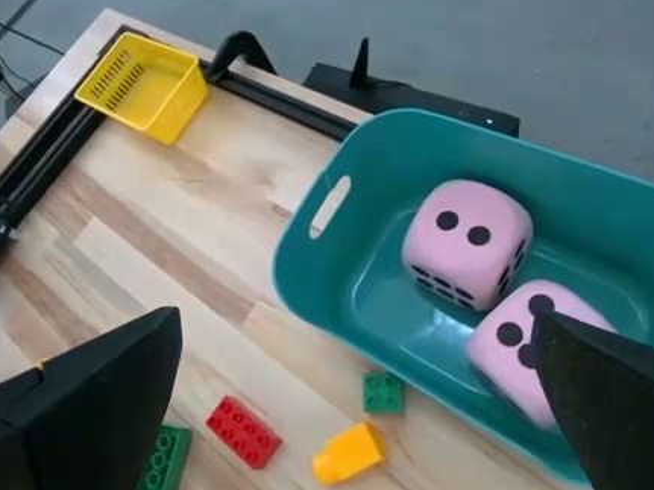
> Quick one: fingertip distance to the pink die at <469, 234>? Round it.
Roughly 29 cm.
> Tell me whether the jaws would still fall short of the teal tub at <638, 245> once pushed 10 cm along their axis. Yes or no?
Yes.
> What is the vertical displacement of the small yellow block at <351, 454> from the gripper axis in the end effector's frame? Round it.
24 cm down.
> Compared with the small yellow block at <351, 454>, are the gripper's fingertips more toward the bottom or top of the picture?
Top.
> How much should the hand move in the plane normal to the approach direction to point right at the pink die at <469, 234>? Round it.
11 cm right, 7 cm down.
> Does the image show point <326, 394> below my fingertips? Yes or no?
Yes.
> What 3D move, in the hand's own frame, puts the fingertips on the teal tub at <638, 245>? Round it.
23 cm right, 7 cm down, 24 cm forward.
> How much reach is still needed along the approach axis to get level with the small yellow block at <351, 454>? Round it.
Roughly 21 cm.
